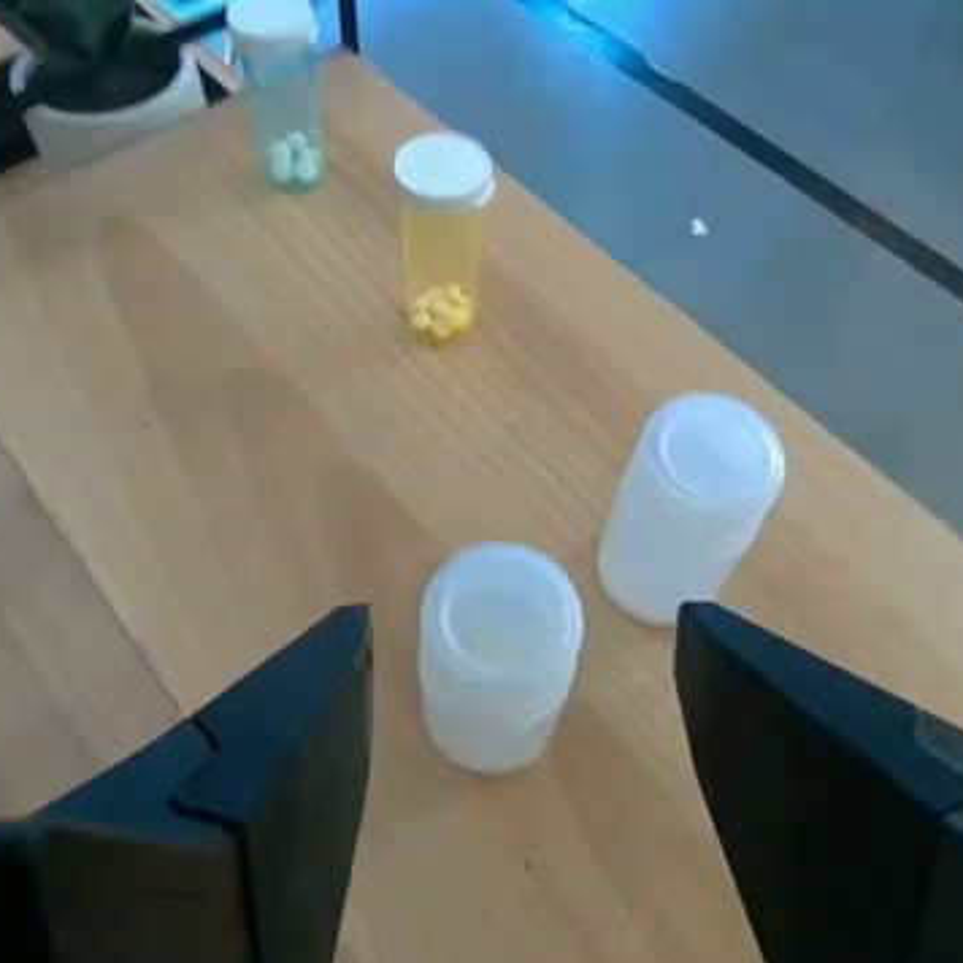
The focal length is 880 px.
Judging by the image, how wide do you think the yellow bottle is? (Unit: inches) 0.9 inches
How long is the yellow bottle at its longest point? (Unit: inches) 2.5 inches
